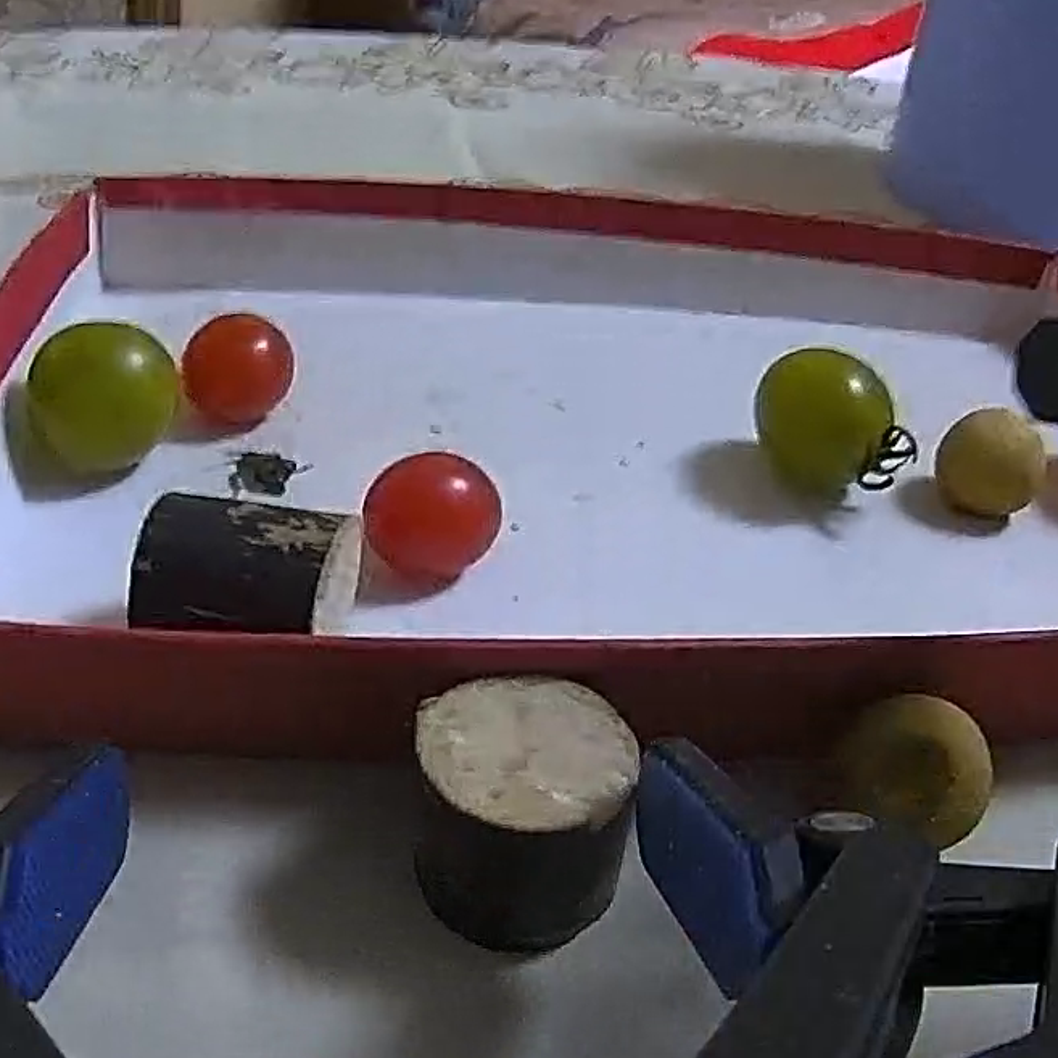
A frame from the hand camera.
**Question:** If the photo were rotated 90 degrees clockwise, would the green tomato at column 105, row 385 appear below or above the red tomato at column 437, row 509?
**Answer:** above

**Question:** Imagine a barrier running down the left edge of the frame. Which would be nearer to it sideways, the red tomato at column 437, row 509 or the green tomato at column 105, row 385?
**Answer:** the green tomato

